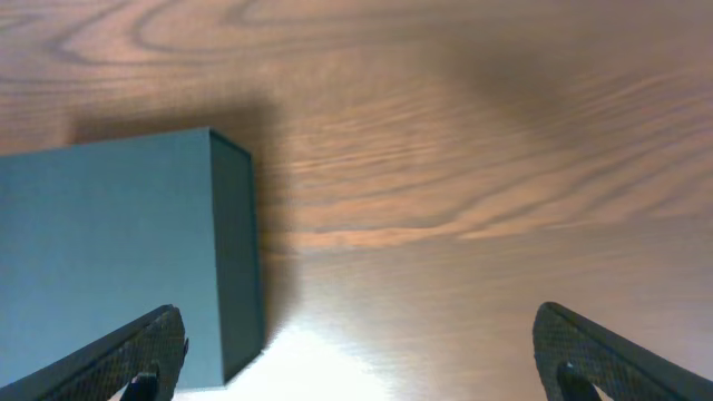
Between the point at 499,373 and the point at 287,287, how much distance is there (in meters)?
0.195

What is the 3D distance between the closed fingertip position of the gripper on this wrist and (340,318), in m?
0.236

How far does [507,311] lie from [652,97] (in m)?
0.225

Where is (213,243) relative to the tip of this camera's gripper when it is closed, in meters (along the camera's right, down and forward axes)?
(-0.098, -0.004, 0.159)

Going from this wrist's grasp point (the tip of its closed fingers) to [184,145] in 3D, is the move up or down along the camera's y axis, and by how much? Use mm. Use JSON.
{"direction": "up", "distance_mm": 74}

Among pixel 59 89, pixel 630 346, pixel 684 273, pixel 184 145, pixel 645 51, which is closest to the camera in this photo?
pixel 630 346

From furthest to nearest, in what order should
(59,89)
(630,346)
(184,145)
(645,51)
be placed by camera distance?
1. (59,89)
2. (645,51)
3. (184,145)
4. (630,346)

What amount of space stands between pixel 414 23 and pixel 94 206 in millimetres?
314

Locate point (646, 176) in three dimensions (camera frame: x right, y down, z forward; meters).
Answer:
(0.251, -0.019, 0.306)

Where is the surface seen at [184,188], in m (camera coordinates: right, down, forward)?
(-0.122, -0.007, 0.259)

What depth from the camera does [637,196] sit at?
305mm

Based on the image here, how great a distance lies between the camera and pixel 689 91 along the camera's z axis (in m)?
0.309

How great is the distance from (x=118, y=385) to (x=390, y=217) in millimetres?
268

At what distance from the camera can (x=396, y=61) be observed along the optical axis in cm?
34.1

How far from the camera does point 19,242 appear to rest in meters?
0.269

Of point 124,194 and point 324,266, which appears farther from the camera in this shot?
point 324,266

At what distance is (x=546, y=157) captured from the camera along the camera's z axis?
0.316 meters

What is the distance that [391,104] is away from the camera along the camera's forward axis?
1.105ft

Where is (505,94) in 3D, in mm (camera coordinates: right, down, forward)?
(138, -95, 326)

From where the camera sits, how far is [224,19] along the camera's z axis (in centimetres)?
36.5

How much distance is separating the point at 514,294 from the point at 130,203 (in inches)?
12.32

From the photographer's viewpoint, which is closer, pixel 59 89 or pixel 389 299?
pixel 389 299

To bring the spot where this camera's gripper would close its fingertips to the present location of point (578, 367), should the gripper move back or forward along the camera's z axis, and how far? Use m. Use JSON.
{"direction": "back", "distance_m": 0.018}

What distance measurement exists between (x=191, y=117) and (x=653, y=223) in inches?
16.89

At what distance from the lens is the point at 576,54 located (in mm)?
323

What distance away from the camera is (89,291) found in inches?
10.18

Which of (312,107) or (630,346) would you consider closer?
(630,346)
